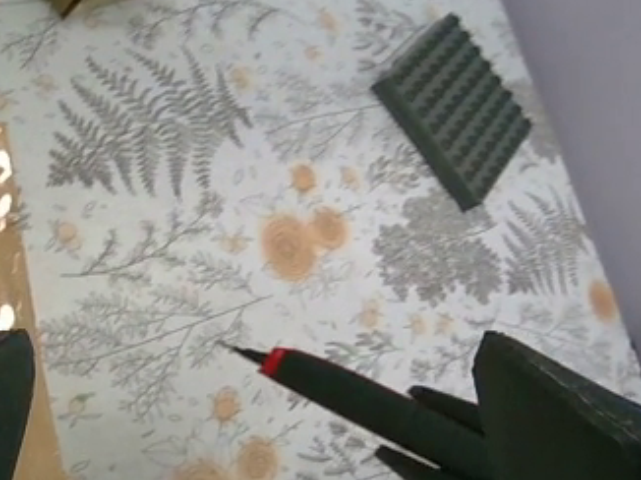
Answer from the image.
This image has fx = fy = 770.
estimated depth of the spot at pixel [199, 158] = 0.49 m.
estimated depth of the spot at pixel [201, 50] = 0.51 m.
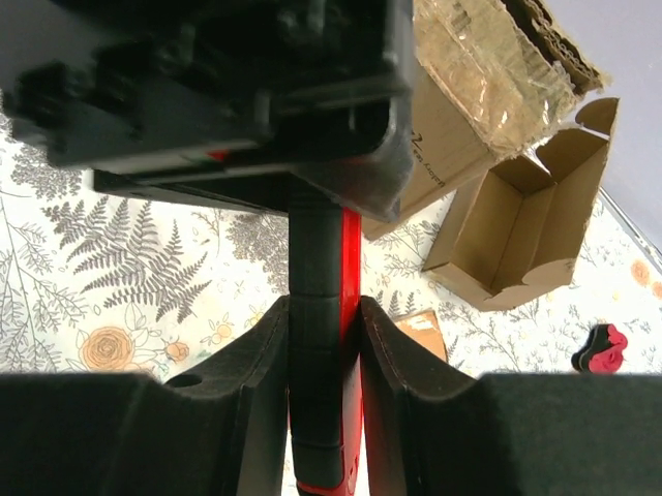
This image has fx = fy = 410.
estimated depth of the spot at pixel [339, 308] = 0.12 m.
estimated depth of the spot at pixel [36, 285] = 0.34 m.
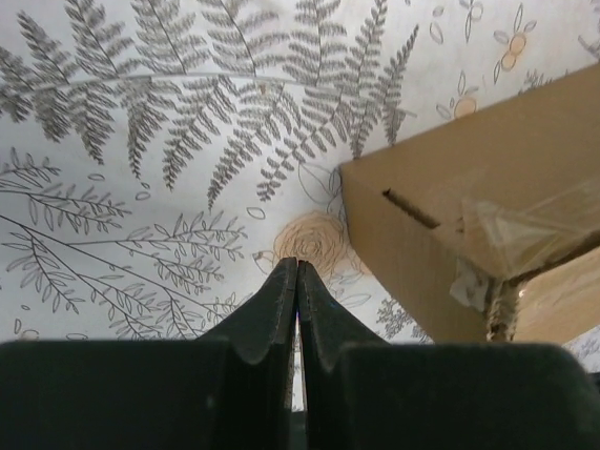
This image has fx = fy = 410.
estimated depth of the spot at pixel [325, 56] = 0.15 m.
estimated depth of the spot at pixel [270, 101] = 0.15 m.
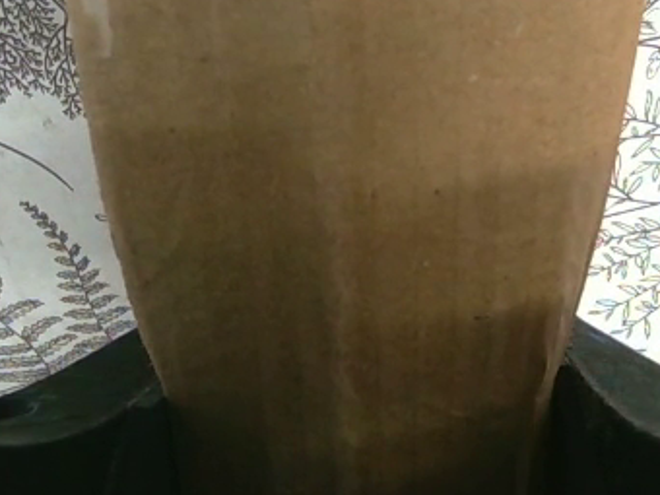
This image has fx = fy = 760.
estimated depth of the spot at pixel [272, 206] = 0.08 m.
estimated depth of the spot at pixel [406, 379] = 0.09 m.
